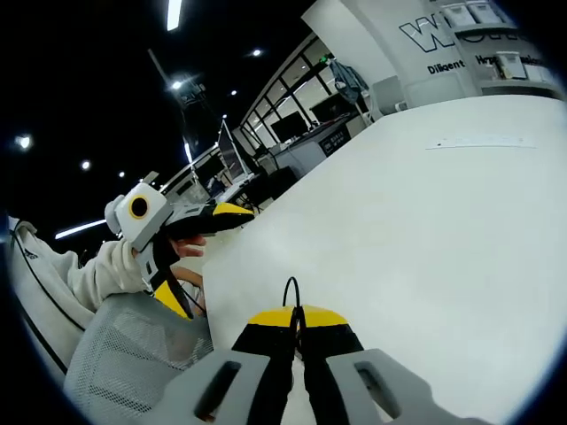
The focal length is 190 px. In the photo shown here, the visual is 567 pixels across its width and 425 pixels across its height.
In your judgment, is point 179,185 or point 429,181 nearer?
point 429,181

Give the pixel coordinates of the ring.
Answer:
[291, 293]

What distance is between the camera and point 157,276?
0.477 feet

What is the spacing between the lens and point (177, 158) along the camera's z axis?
4.087 meters

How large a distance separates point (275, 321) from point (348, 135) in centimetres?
237.3

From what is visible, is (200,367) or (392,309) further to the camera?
(392,309)

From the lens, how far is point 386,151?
1.495 feet

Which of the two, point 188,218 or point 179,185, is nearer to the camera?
point 188,218

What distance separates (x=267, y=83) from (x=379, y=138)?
13.400ft

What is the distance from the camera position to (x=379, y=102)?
1.834 m

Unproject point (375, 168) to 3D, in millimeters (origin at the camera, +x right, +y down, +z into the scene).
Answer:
(197, -119, 411)

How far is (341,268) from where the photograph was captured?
0.756ft

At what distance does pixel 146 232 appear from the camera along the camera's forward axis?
0.181 m

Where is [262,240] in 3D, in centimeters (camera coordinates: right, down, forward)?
(-7.3, 5.3, 44.7)

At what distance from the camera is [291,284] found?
0.260m

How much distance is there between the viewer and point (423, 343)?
0.097m

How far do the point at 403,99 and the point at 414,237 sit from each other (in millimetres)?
2247
